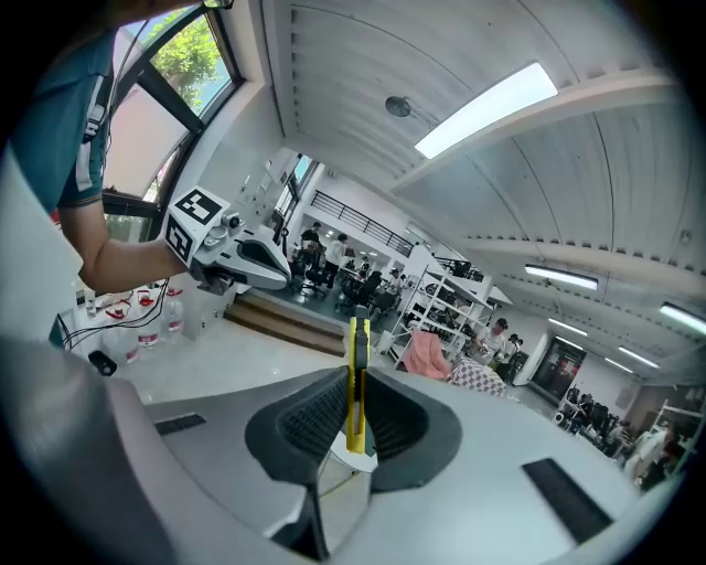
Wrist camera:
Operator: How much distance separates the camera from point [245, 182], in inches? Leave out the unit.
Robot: 69.8
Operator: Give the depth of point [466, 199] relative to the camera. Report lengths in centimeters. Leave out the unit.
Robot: 308.6
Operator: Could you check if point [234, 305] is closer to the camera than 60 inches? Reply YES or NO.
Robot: NO
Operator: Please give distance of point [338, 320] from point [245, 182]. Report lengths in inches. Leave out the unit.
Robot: 150.2
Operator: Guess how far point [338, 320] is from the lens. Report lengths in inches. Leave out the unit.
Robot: 181.9
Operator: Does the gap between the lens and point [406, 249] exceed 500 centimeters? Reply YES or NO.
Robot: YES
